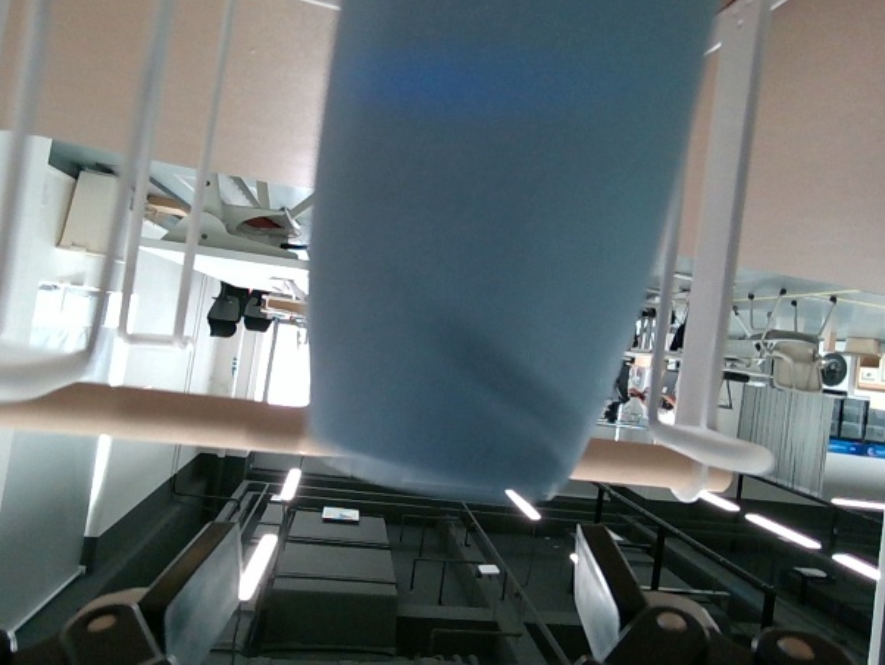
Along the gripper frame's vertical axis, how far is the light-blue cup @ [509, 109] from where the gripper points (meters)? Return JSON. Count up as positive.
Answer:
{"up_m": 0.107}
How far left/right must the TCP travel to sit in line with the light-blue cup (meters)? Return JSON. Positive means left.
Answer:
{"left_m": -0.022}
How far away does the light-blue cup sit from the point where this was shot (meters)? Return JSON.
Answer:
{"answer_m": 0.109}
